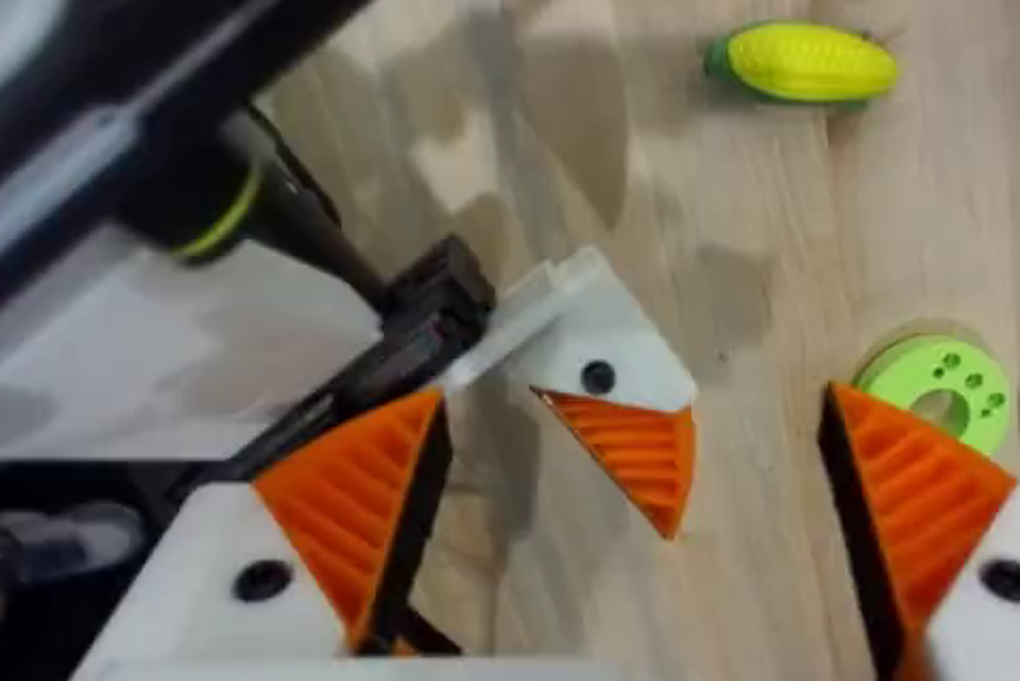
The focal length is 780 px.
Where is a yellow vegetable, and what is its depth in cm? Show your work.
Pixel: (809, 60)
Edges: (705, 57), (897, 68)
Apparent size = √((897 - 705)² + (68 - 57)²) = 192 px
Real size ≈ 9.0 cm
Distance = focal length × real size / apparent size = 780 × 9.0 / 192 = 36.6 cm
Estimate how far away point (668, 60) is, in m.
0.369
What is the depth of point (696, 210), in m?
0.396
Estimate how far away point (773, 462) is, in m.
0.452
